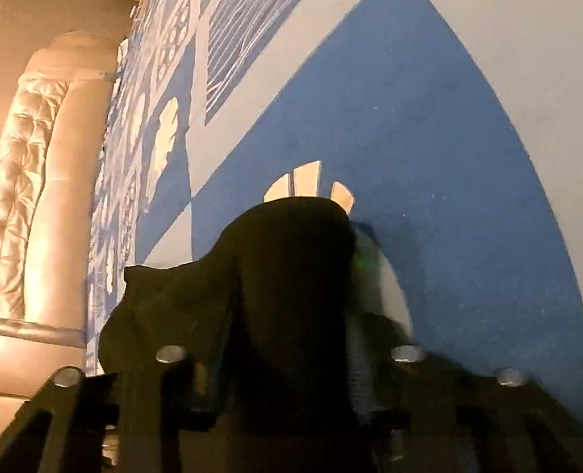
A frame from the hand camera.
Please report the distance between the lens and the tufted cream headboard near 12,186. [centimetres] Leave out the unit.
118
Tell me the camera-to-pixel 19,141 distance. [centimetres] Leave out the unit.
124
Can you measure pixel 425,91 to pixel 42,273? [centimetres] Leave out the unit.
143
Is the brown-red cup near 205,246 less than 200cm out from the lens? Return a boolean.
Not in view
